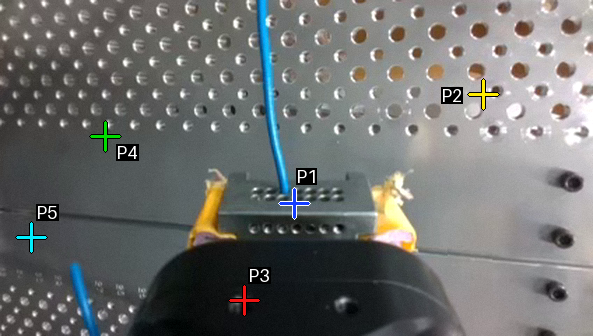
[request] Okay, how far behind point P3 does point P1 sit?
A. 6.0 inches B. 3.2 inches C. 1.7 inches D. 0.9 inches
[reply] C. 1.7 inches
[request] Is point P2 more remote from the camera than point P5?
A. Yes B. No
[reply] B. No
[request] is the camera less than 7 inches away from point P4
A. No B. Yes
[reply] A. No
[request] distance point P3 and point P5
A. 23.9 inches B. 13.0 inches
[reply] B. 13.0 inches
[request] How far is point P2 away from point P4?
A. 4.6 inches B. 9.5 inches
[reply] B. 9.5 inches
